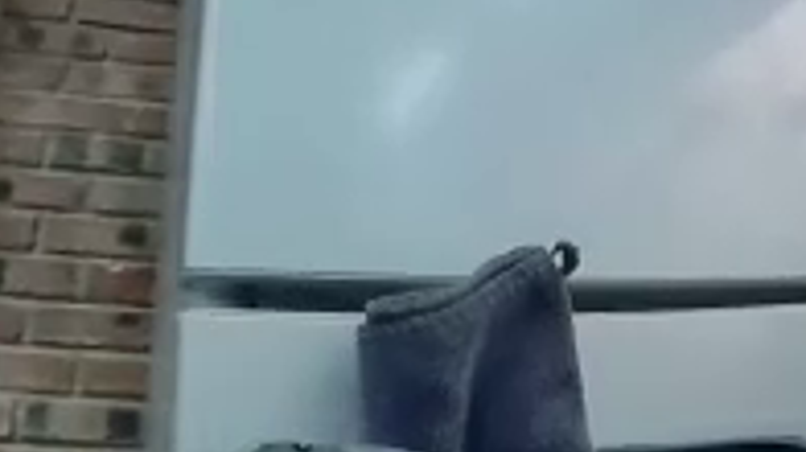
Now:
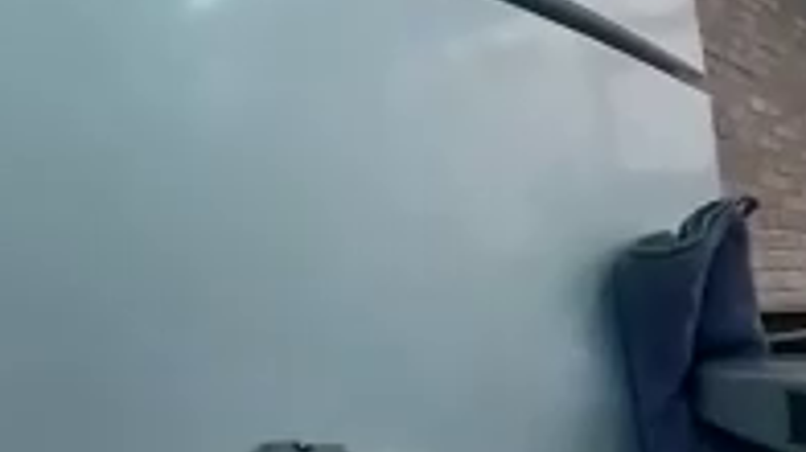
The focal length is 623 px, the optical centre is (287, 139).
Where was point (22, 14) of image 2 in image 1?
[626, 428]
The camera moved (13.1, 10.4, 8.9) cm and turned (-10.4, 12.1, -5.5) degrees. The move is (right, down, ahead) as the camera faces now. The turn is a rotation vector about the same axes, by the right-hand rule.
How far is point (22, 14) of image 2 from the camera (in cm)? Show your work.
Match in image 1: (626, 428)
Lens distortion: too large to triangulate
Estimated depth ≈ 14.4 cm
